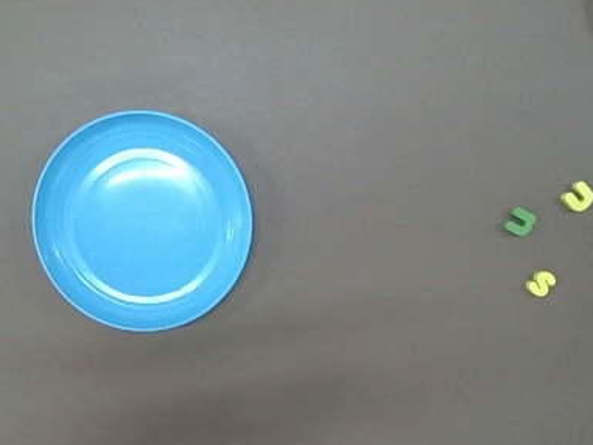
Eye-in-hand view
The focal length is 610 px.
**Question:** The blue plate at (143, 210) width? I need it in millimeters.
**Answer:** The blue plate at (143, 210): about 197 millimeters.

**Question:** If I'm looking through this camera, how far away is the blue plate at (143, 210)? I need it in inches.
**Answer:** Maybe 22.0 inches.

